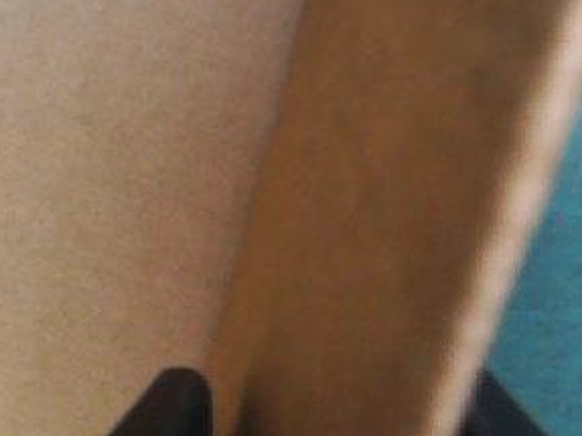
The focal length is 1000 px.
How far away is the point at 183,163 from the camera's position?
16.9cm

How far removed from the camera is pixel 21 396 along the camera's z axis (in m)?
0.186

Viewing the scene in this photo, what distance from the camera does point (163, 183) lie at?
0.170 m

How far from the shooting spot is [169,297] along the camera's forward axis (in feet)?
0.577

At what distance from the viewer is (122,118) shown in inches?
6.65

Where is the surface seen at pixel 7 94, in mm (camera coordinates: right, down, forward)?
(-49, -21, 173)

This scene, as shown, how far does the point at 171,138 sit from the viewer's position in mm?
168

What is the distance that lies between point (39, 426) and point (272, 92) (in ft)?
0.251

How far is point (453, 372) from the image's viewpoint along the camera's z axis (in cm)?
8.2

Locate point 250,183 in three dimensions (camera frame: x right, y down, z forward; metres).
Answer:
(-0.007, -0.006, 0.169)

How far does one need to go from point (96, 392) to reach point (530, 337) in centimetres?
7.8

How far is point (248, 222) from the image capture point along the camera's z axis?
6.35 inches

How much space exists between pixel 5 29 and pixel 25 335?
0.178 feet

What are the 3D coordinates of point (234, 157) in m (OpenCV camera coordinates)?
(-0.010, -0.010, 0.168)

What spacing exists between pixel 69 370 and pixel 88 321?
10mm

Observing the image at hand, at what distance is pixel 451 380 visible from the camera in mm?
82
